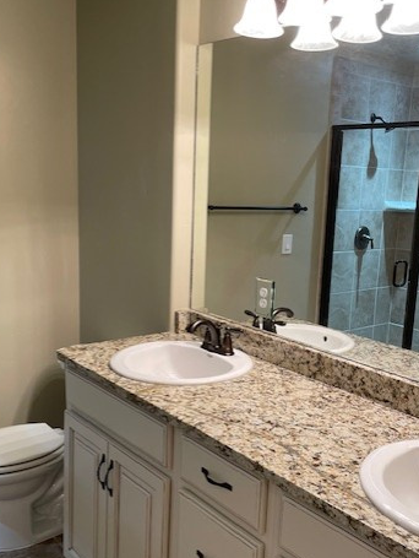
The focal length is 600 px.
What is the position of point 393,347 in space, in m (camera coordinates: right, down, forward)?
(0.55, 0.21, 1.76)

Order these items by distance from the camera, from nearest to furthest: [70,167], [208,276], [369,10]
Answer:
[369,10], [208,276], [70,167]

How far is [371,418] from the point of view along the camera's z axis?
157cm

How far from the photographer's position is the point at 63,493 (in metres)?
2.43

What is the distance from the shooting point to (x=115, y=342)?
224cm

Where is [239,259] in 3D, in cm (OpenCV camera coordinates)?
(12, -8, 234)

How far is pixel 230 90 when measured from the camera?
2297mm

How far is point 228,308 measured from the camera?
93.2 inches

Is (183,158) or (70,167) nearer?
(183,158)

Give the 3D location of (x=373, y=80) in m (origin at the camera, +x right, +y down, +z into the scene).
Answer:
(0.50, -0.60, 1.80)

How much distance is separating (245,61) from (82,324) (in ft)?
4.94

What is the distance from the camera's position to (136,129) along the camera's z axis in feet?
8.12

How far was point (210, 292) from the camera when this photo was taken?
244cm

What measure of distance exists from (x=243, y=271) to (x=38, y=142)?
118 centimetres

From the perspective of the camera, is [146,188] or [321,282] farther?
[146,188]

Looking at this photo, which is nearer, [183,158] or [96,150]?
[183,158]

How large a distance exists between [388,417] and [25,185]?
195 cm

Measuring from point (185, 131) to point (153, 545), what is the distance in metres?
1.46

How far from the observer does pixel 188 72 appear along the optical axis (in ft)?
7.48

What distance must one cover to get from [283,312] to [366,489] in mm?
1013

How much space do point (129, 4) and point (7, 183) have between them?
3.06 feet

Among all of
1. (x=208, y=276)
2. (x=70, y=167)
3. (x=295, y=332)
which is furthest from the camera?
(x=70, y=167)

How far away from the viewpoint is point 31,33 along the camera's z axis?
8.83 feet
